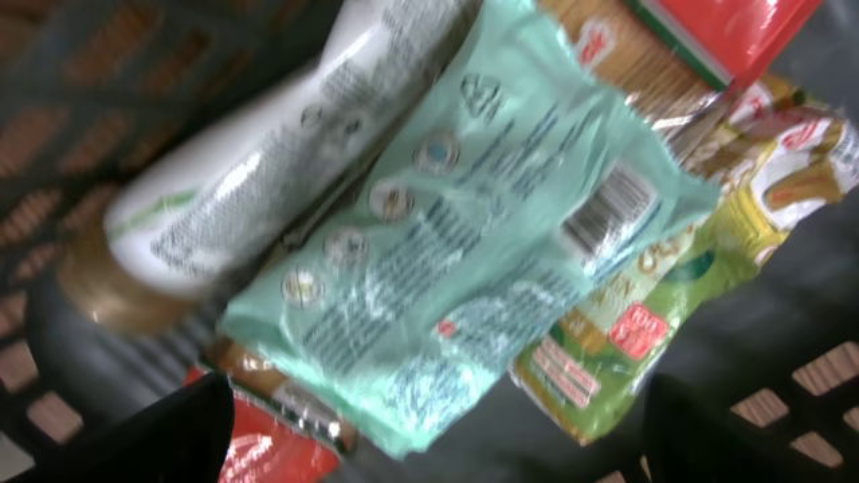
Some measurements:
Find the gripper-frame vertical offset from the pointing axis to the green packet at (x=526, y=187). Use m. Up: 0.035 m.
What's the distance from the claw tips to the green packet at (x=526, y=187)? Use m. Approximately 0.059 m.
